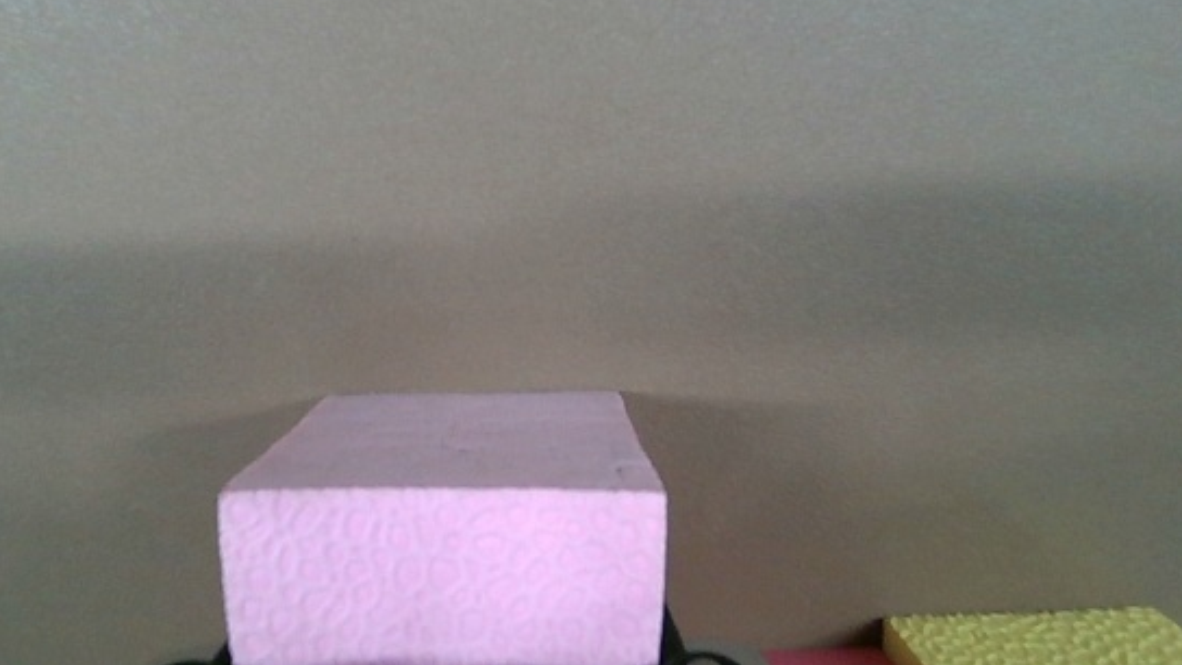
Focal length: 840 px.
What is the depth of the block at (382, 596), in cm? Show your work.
Real size ≈ 5.8 cm
Edges: (224, 596), (663, 596)
Size in the image = 663 − 224 = 439 px
Distance = focal length × real size ÷ size in the image = 840 × 5.8 ÷ 439 = 11.1 cm
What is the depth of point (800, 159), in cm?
16.1
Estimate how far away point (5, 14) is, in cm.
15.6
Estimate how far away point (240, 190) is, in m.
0.163
